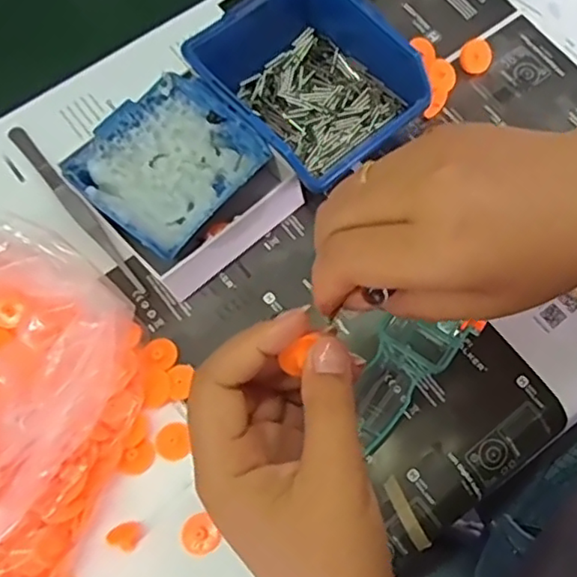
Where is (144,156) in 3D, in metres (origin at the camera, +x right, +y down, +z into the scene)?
(-0.088, -0.082, 0.412)

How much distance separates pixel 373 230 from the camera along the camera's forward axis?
0.707 ft

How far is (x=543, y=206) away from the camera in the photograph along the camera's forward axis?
0.205 metres

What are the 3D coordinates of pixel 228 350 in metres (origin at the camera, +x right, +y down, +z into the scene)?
(-0.021, 0.024, 0.228)

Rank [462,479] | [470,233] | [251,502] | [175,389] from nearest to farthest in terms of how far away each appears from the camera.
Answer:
1. [470,233]
2. [251,502]
3. [462,479]
4. [175,389]

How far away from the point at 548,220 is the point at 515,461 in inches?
7.92

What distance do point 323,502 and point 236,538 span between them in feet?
0.119

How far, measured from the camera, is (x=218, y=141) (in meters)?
0.422

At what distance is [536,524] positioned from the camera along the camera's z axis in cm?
39.6

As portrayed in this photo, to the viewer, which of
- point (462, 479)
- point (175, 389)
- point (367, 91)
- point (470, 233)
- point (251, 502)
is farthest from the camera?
point (367, 91)

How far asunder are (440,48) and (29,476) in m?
0.398

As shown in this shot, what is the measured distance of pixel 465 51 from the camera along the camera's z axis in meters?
0.435

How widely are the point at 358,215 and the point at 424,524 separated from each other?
21.2 cm

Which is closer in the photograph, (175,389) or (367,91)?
(175,389)

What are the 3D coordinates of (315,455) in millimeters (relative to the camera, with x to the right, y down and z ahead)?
(10, 62, 218)

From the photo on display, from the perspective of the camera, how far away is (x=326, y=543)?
21.6 cm

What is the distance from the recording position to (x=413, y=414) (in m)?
0.361

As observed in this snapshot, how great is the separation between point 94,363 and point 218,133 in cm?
17.1

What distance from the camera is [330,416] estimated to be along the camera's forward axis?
8.82 inches

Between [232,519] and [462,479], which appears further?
[462,479]

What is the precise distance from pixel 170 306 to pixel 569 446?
0.354 meters

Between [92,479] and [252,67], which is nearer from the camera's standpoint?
[92,479]

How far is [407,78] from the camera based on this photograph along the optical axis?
15.68 inches
